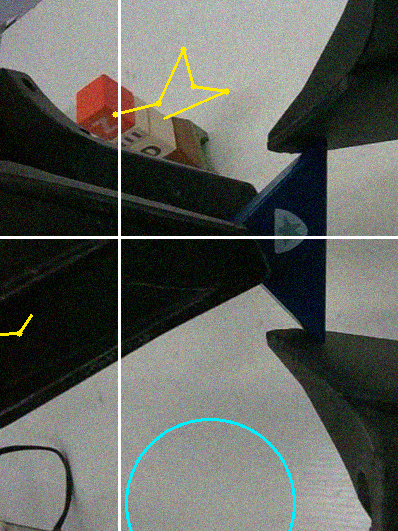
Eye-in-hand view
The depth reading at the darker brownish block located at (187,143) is 36.9 cm.
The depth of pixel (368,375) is 9.4 cm.
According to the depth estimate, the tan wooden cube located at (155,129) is 34.1 cm from the camera.
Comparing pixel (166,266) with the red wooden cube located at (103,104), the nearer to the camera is pixel (166,266).
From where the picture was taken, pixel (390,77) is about 7.4 cm away.
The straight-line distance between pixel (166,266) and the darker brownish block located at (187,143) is 28.5 cm.
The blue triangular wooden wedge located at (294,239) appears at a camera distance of 12.3 cm.
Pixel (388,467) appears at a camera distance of 5.8 cm.
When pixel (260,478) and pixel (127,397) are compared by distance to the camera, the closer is pixel (260,478).
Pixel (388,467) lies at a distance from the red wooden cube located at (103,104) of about 29.4 cm.
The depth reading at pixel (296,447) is 30.6 cm.
